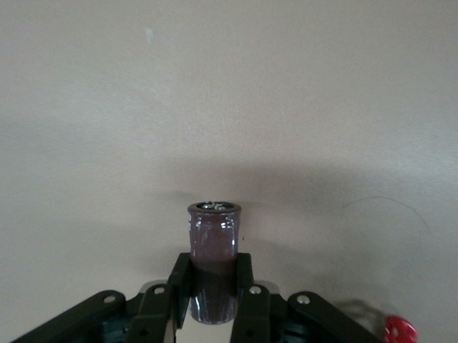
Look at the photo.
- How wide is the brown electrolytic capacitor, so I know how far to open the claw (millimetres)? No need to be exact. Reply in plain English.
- Something like 23mm.
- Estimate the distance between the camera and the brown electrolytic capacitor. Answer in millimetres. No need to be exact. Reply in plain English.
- It's about 141mm away.
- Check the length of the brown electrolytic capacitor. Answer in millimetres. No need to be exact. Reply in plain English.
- My estimate is 65mm.
